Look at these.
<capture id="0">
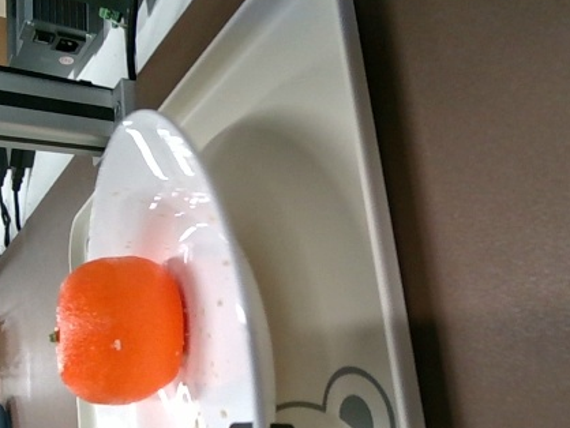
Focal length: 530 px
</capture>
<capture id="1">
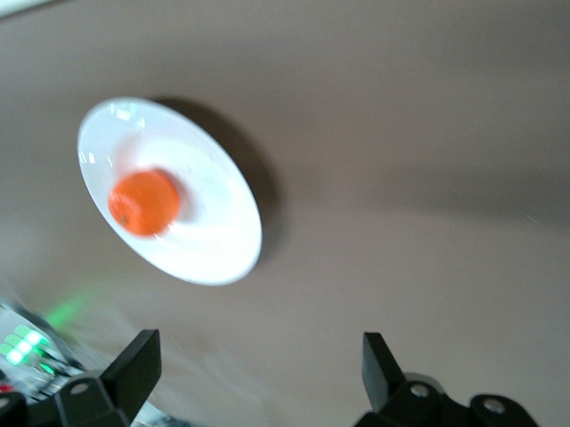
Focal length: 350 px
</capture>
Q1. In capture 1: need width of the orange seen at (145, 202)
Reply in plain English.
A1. 7.5 cm wide.

